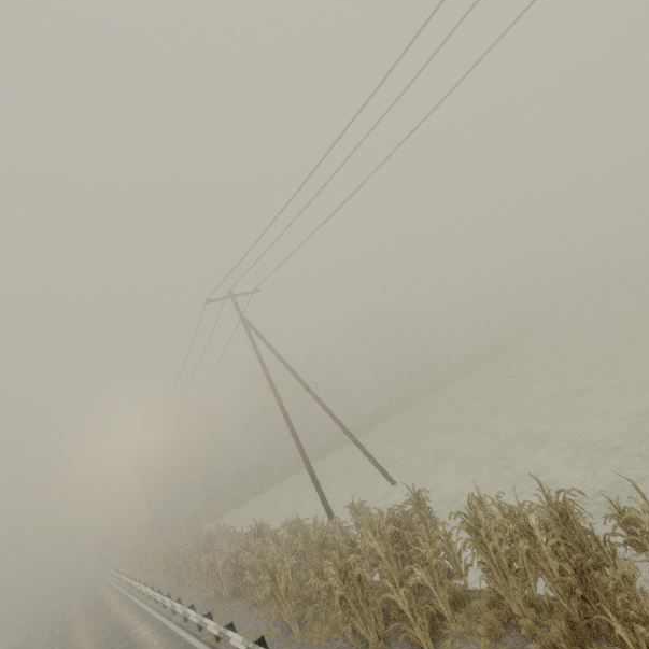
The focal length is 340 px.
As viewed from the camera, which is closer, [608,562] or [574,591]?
[574,591]

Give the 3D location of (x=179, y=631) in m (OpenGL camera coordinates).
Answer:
(-5.24, -11.10, -12.27)

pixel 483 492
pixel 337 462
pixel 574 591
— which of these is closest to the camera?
pixel 574 591

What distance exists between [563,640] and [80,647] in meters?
21.3

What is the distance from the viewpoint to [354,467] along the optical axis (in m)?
28.9

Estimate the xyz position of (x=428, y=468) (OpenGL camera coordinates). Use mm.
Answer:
(5603, -7818, -18361)

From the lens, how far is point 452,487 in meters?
14.4

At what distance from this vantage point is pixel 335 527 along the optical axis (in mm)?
11584

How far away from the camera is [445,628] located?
21.2 feet

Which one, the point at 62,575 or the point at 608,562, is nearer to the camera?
the point at 608,562

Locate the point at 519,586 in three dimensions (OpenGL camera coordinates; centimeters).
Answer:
(343, -464, -599)

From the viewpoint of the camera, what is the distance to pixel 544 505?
683 cm

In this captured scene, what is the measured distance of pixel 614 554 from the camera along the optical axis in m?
5.86

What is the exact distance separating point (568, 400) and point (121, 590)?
1241 inches

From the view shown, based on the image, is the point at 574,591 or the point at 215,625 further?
the point at 215,625

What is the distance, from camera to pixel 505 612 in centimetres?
603

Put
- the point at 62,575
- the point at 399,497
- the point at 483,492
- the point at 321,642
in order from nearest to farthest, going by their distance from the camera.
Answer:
the point at 321,642, the point at 483,492, the point at 399,497, the point at 62,575
